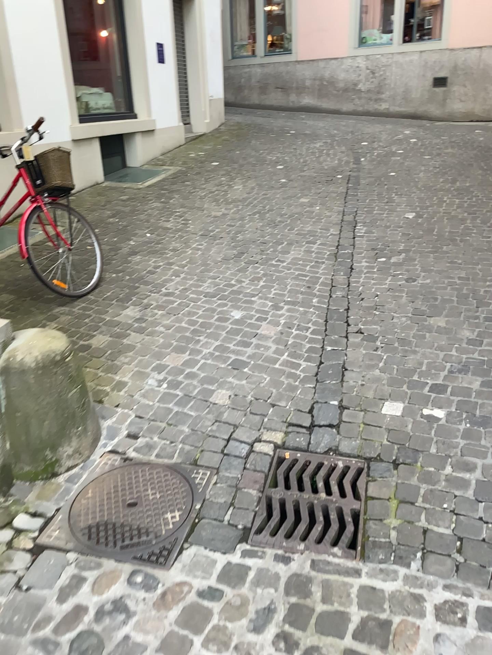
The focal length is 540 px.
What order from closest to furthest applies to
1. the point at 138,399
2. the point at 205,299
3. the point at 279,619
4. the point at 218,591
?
the point at 279,619 → the point at 218,591 → the point at 138,399 → the point at 205,299

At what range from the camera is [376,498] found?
2.06m

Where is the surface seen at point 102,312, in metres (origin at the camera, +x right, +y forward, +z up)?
(-0.92, 3.49, 0.05)

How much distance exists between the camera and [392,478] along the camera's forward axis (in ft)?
7.04

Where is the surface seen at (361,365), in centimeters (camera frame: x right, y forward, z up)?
(62, 292, -24)

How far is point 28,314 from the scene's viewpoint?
345 centimetres

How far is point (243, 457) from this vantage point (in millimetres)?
2318

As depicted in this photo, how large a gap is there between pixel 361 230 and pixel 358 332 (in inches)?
75.0

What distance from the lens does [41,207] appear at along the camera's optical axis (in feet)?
11.7

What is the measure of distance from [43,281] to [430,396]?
8.86ft

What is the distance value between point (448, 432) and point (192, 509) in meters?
1.14

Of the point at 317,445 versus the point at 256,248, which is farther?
the point at 256,248

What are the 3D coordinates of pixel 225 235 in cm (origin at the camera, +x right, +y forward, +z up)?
(-17, 484, 76)

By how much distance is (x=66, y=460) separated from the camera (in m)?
2.29

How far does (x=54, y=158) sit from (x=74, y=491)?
2296mm

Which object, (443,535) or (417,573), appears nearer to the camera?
(417,573)

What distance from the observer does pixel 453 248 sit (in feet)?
14.3

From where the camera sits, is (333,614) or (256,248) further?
(256,248)

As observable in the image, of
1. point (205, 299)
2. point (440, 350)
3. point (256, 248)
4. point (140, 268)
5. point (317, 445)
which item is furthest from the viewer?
point (256, 248)

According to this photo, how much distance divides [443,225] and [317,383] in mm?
2772

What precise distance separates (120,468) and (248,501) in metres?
0.57

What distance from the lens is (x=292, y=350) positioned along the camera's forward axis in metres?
3.09

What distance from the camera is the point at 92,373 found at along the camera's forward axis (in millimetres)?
2516
